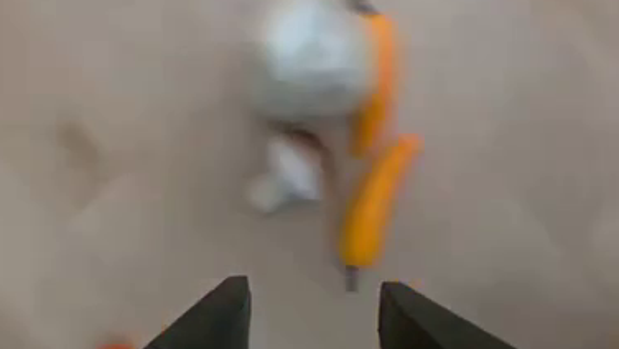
distance camera to the orange carrot at <376, 200>: 200 millimeters
deeper of the white bulb at <315, 55> and pixel <201, 214>: pixel <201, 214>
pixel <32, 298> depth estimate: 209 millimeters
lens-to-pixel <160, 69> distance: 201 millimeters
